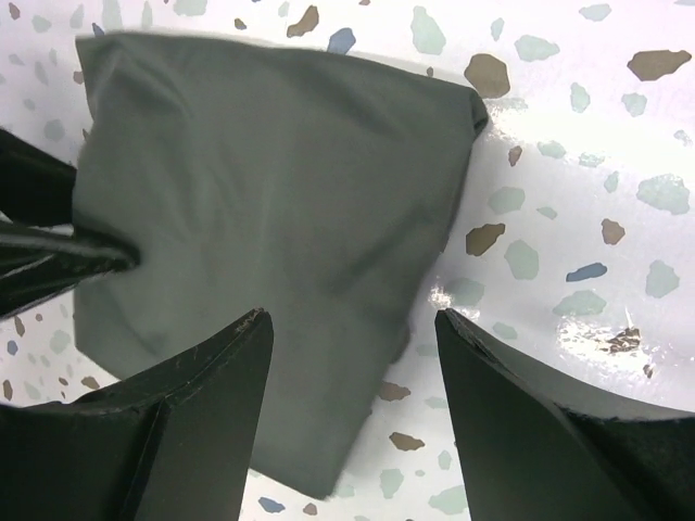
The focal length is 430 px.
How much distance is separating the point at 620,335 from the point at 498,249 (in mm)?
64

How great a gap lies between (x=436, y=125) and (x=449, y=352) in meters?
0.104

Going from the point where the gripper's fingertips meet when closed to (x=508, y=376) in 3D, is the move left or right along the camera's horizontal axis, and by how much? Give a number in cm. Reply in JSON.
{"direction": "right", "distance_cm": 3.3}

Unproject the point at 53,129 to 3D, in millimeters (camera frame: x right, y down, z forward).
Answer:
(-202, -92, 281)

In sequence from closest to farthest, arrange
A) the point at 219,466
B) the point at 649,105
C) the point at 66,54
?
1. the point at 219,466
2. the point at 649,105
3. the point at 66,54

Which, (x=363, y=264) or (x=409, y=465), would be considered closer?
(x=363, y=264)

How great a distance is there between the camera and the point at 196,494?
81mm

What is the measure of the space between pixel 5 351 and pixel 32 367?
3.2 cm

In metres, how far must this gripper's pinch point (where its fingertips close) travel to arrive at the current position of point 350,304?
0.069

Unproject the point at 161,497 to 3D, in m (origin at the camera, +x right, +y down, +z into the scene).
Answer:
(-0.032, 0.037, 0.069)

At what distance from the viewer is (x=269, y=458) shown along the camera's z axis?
258 mm

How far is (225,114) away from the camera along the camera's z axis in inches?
8.56

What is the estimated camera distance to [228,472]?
0.333ft

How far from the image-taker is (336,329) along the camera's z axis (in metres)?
0.224

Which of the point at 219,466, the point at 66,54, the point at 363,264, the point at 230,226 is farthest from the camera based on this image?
the point at 66,54

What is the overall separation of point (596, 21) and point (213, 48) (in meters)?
0.174

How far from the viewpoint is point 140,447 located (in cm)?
6.0

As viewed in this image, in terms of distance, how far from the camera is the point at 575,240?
18.4cm

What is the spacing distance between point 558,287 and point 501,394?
12.3cm

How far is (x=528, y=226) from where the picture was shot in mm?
189

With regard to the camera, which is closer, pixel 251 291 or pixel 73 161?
pixel 251 291

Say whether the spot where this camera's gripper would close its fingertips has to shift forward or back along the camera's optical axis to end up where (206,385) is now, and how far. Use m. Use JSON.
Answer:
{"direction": "back", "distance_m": 0.063}

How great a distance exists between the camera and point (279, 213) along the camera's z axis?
0.216 meters

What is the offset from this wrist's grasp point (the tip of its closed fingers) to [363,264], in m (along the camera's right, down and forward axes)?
(0.005, -0.019, 0.061)

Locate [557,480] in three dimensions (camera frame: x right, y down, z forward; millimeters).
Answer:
(30, 31, 62)

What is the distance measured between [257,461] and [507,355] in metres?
0.212
